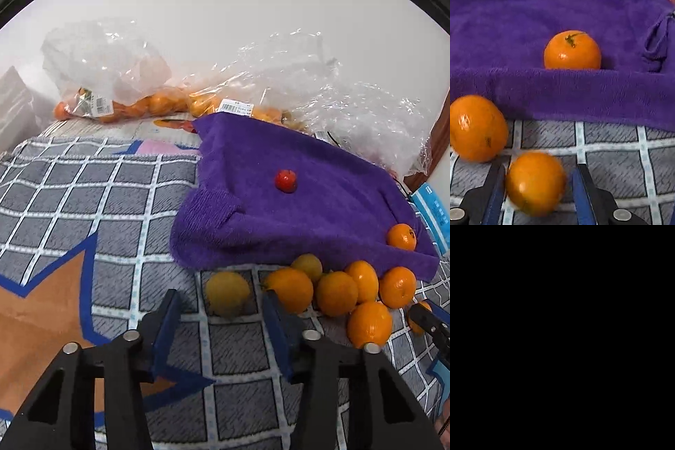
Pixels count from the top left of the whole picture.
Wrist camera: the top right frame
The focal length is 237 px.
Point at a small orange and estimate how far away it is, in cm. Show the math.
Pixel: (536, 182)
Endpoints: (506, 175), (564, 192)
Span in the image = √((564 - 506)² + (192 - 175)²) = 60 px
True span ≈ 3.0 cm
Distance from the camera = focal length × true span / span in the image = 237 × 3.0 / 60 = 11.8 cm
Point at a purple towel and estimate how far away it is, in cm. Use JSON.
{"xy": [515, 21], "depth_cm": 25.5}
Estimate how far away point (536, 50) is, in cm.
21.4
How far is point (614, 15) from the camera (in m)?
0.249
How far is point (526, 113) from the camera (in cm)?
16.3
